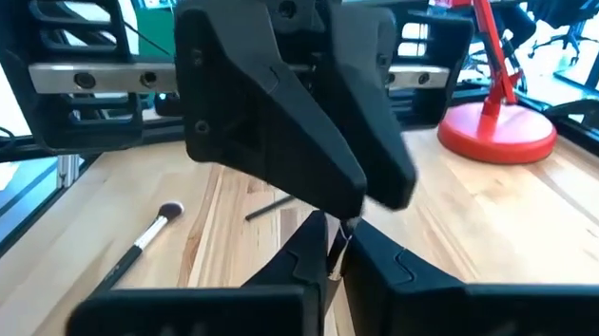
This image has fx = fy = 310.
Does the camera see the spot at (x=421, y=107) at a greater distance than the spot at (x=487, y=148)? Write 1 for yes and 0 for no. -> 0
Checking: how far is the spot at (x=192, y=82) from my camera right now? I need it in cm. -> around 10.4 cm
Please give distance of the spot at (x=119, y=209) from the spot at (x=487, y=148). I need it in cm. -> around 48.5 cm
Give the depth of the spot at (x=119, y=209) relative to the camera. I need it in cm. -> around 40.5 cm
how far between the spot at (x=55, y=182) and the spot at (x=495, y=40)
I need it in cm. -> around 67.9 cm
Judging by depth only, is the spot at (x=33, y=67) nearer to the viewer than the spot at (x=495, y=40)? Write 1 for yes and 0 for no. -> 1
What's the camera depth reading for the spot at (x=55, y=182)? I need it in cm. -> around 47.7 cm
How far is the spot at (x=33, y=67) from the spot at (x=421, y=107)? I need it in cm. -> around 17.0 cm
